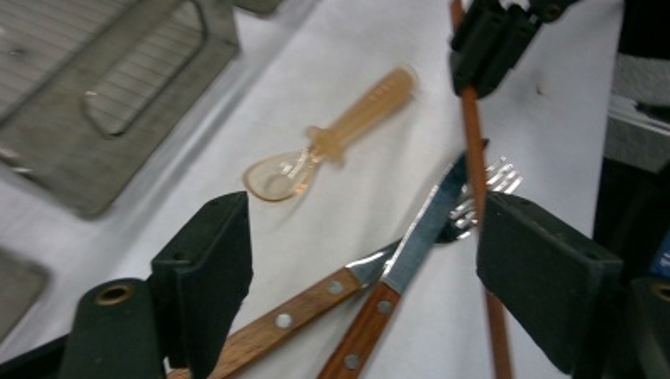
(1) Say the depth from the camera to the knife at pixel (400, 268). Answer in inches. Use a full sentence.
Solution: The knife at pixel (400, 268) has a depth from the camera of 6.9 inches.
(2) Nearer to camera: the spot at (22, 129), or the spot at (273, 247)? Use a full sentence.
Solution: Depth-wise, of the spot at (22, 129) and the spot at (273, 247), the nearer is the spot at (22, 129).
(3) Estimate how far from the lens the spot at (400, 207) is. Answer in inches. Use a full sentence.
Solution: As far as I can tell, the spot at (400, 207) is 8.0 inches from the camera.
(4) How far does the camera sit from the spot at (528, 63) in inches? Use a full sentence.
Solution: As far as I can tell, the spot at (528, 63) is 10.3 inches from the camera.
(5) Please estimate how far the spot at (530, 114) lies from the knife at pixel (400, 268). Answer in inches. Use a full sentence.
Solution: Measured point to point, the spot at (530, 114) and the knife at pixel (400, 268) are 5.7 inches apart.
